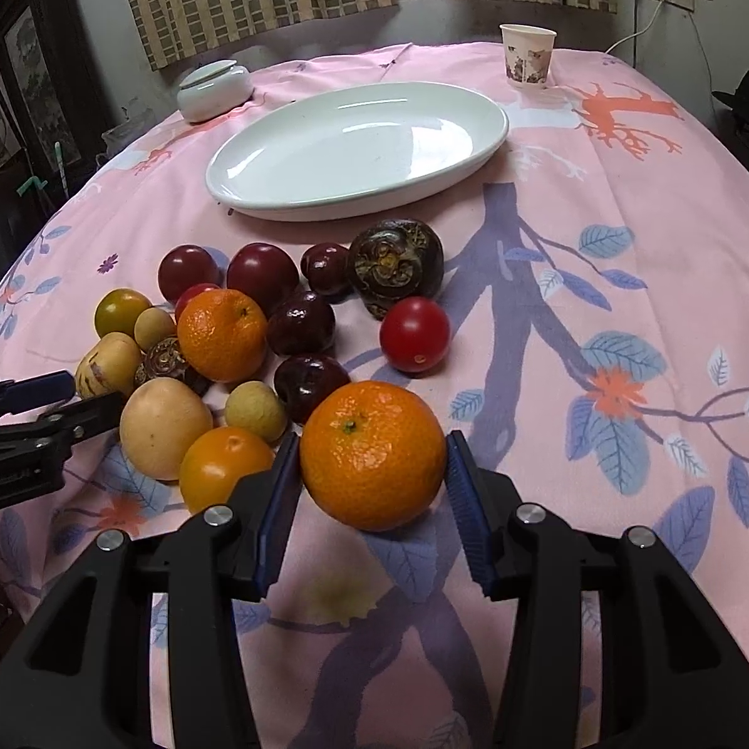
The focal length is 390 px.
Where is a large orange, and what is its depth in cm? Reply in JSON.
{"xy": [372, 453], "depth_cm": 9.8}
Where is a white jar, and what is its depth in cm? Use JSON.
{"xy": [209, 91], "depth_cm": 48.6}
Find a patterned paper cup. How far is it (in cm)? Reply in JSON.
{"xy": [529, 46], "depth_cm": 33.1}
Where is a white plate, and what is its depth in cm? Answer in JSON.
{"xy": [369, 148], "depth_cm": 30.7}
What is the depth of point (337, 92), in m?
0.36
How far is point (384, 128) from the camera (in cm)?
33.1
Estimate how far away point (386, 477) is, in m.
0.10
